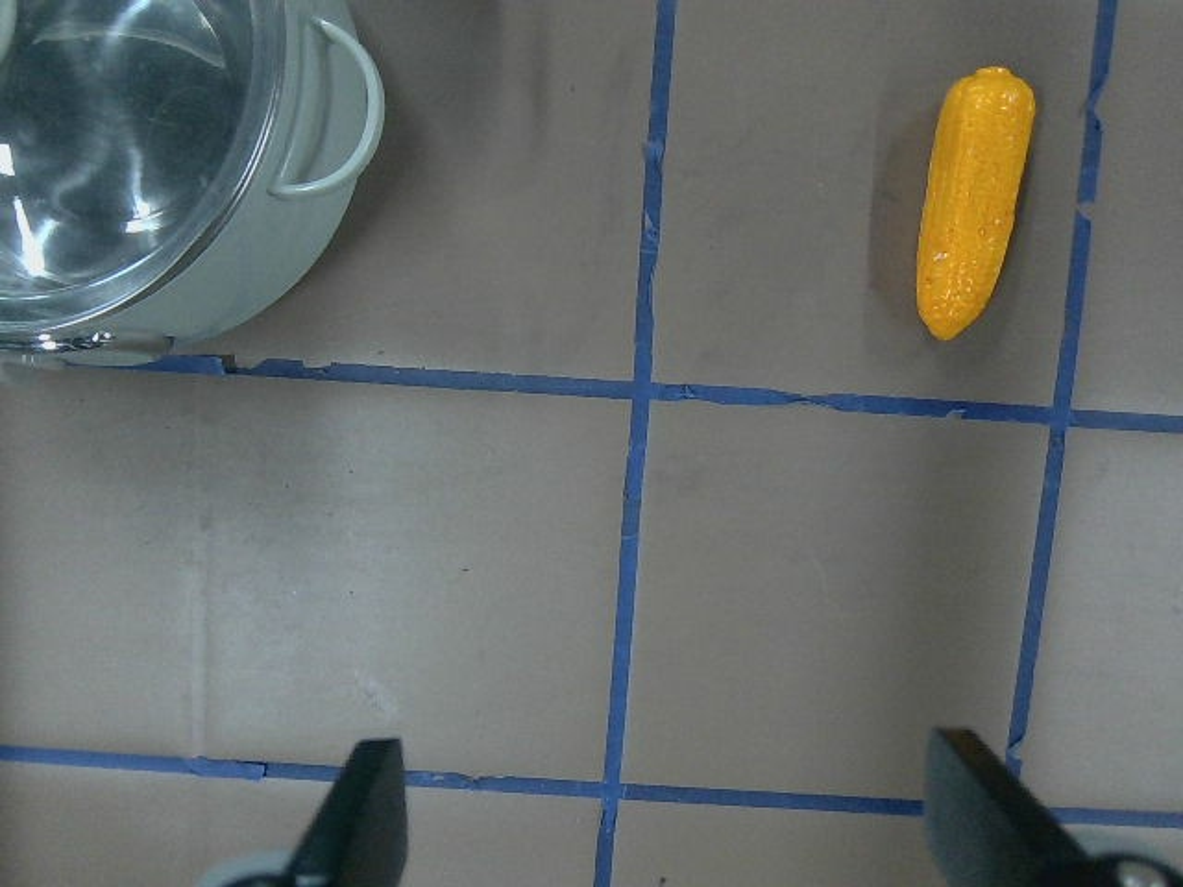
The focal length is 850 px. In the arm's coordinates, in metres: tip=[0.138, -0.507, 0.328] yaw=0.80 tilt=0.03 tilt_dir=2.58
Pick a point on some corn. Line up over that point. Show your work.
Corn: at (987, 115)
Spot straight below the gripper: (623, 511)
Error right in the picture ≈ 0.185 m
Error up in the picture ≈ 0.202 m
Picture right, in the arm's axes = (cos(yaw), sin(yaw)) = (cos(0.80), sin(0.80)) = (0.697, 0.717)
Picture up, in the arm's axes = (-sin(yaw), cos(yaw)) = (-0.717, 0.697)
Move = error right * picture right + error up * picture up = 0.185 * (0.697, 0.717) + 0.202 * (-0.717, 0.697) = (-0.016, 0.273) m
Target = tip + move = (0.138, -0.507) + (-0.016, 0.273) = (0.122, -0.234) m
Distance to move = sqrt((-0.016)^2 + 0.273^2) = 0.273 m
Lined up to begin with (within 0.02 m)? 0.273 >= 0.02, so no
